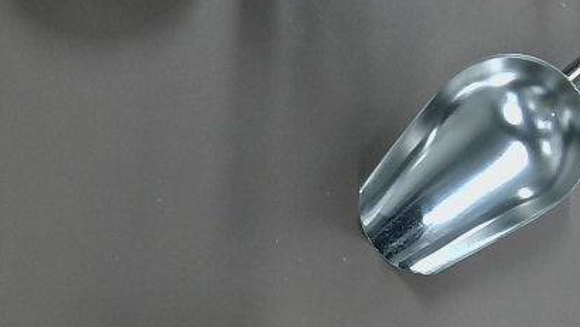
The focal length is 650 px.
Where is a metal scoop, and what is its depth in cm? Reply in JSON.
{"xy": [497, 147], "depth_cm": 39.7}
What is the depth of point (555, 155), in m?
0.40
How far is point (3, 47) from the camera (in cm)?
42.2
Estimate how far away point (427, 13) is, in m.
0.43
